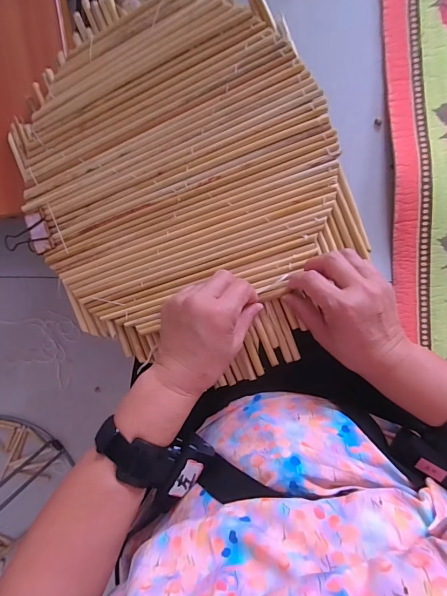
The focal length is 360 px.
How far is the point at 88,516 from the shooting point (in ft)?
0.90

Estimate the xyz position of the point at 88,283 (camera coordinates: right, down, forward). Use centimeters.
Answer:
(-15.8, -1.6, 41.9)

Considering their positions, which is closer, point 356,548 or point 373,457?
point 356,548

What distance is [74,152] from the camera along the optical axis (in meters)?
0.41

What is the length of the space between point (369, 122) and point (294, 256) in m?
0.45

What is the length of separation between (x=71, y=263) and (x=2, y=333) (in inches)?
15.66

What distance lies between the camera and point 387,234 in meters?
0.67

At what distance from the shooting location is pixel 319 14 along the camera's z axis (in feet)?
2.22

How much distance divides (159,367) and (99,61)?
0.33 meters

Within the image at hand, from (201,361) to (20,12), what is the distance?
48.4 cm

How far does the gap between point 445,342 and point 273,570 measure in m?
0.59

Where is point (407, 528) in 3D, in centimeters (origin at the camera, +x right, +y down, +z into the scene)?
(12.4, 15.5, 23.7)

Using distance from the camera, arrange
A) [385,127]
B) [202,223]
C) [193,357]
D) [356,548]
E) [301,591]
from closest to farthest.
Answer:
[301,591] → [356,548] → [193,357] → [202,223] → [385,127]

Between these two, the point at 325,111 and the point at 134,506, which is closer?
the point at 134,506

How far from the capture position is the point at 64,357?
695 millimetres

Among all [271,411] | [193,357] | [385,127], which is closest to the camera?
[193,357]

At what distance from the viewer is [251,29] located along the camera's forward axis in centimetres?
35.6

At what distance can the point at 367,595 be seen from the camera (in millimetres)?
189

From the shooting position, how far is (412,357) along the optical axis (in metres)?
0.32

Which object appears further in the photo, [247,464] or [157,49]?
[157,49]

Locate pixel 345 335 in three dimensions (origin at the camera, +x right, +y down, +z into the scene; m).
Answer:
(0.110, 0.034, 0.324)

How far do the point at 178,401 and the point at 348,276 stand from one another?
0.19 metres

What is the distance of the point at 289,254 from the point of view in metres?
0.37
